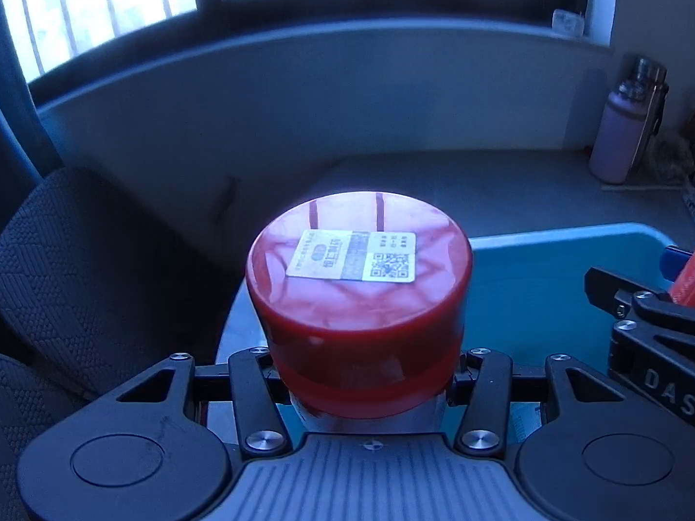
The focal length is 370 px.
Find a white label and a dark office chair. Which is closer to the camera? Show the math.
White label: at (352, 256), depth: about 7.9 cm
Dark office chair: at (87, 260), depth: about 55.0 cm
Comparison: 7.9 < 55.0
Closer to the camera: white label
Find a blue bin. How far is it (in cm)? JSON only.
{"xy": [549, 280], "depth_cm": 26.6}
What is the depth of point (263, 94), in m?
0.572
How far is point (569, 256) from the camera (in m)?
0.255
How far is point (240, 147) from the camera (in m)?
0.644
